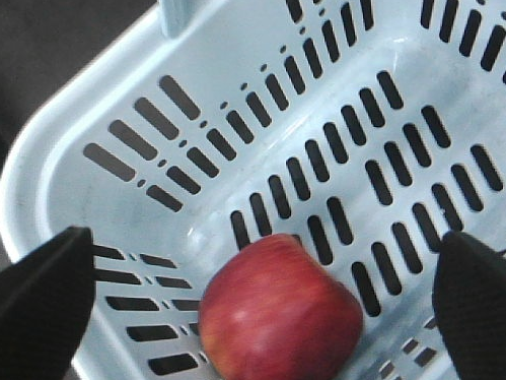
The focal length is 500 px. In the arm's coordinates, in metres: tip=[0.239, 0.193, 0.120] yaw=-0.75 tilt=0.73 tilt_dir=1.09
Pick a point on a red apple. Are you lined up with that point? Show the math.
Red apple: pixel (282, 324)
Going straight down, the gripper lands at: (330, 289)
Gap right in the picture ≈ -0.022 m
Gap up in the picture ≈ -0.016 m
Picture right, in the arm's axes = (cos(yaw), sin(yaw)) = (cos(-0.75), sin(-0.75)) = (0.732, -0.682)
Picture up, in the arm's axes = (-sin(yaw), cos(yaw)) = (0.682, 0.732)
Move = gap right × picture right + gap up × picture up = -0.022 × (0.732, -0.682) + (-0.016) × (0.682, 0.732) = (-0.027, 0.003) m
Goal = tip + move = (0.239, 0.193) + (-0.027, 0.003) = (0.212, 0.196) m
Distance to move = √((-0.027)² + 0.003²) = 0.027 m
Lined up (within 0.02 m)? 0.027 ≥ 0.02, so no
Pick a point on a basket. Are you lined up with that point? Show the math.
Basket: pixel (376, 92)
Going straight down, the gripper lands at: (330, 289)
Gap right in the picture ≈ 0.029 m
Gap up in the picture ≈ 0.136 m
Picture right, in the arm's axes = (cos(yaw), sin(yaw)) = (cos(-0.75), sin(-0.75)) = (0.732, -0.682)
Picture up, in the arm's axes = (-sin(yaw), cos(yaw)) = (0.682, 0.732)
Move = gap right × picture right + gap up × picture up = 0.029 × (0.732, -0.682) + 0.136 × (0.682, 0.732) = (0.114, 0.080) m
Goal = tip + move = (0.239, 0.193) + (0.114, 0.080) = (0.353, 0.273) m
Distance to move = √(0.114² + 0.080²) = 0.139 m
Lined up (within 0.02 m)? 0.139 ≥ 0.02, so no
